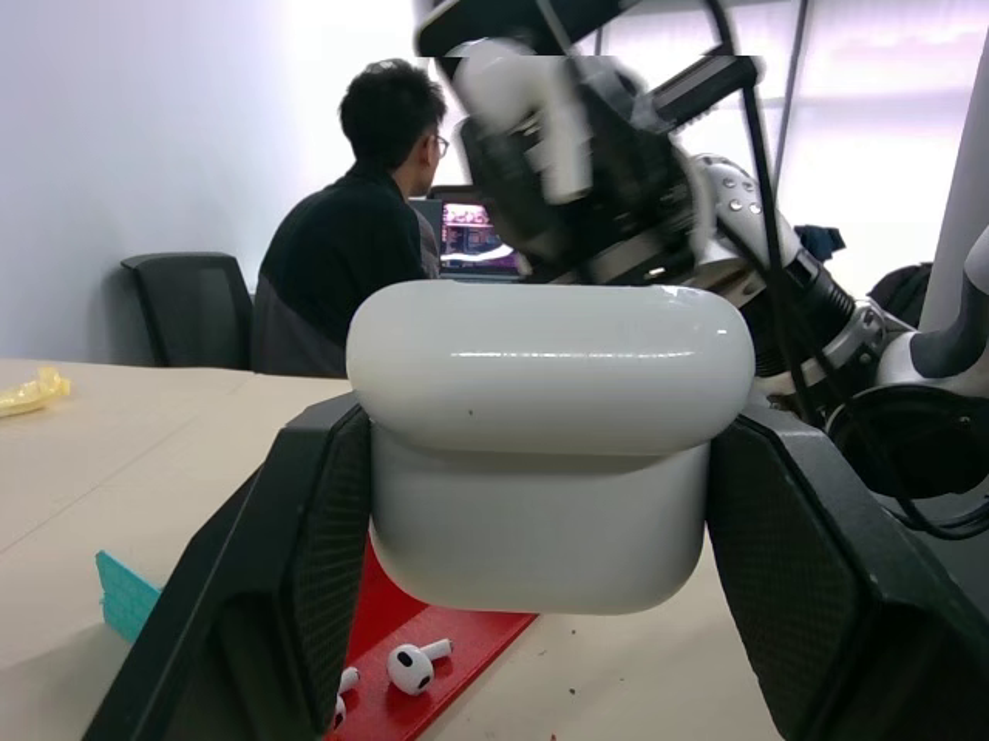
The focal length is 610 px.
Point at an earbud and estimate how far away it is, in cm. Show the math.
Location: (410, 664)
Opposite edges: (398, 647), (433, 670)
Size in the image = √((433 − 398)² + (670 − 647)²) = 42 px
True size ≈ 1.7 cm
Distance = focal length × true size ÷ size in the image = 610 × 1.7 ÷ 42 = 24.7 cm
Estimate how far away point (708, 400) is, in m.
0.075
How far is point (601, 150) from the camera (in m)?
0.162
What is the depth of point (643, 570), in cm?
8.5
